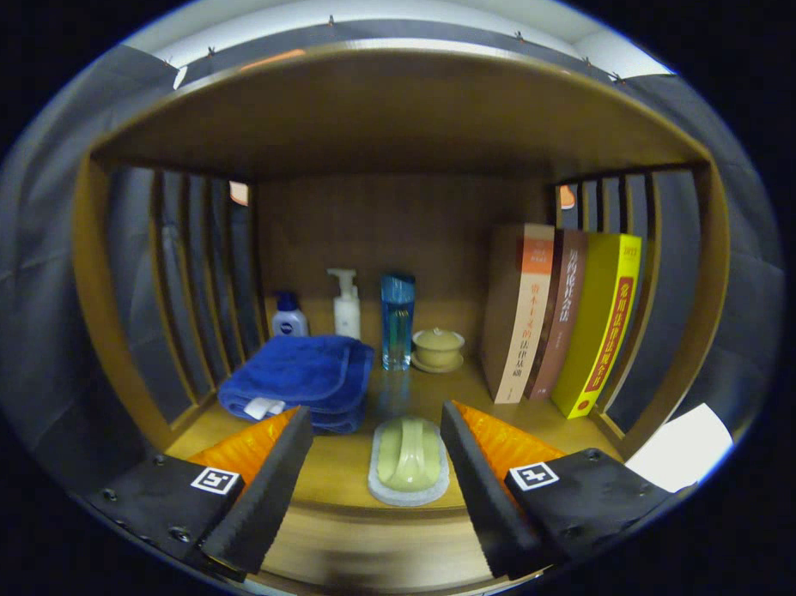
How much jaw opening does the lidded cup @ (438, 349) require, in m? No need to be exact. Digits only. 0.08
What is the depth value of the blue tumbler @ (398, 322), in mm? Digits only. 443
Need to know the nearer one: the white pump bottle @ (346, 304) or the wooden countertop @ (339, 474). wooden countertop
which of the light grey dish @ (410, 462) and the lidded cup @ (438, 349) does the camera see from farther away lidded cup
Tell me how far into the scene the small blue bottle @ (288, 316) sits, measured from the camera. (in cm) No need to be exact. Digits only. 47
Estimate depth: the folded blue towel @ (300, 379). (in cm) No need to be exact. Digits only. 32
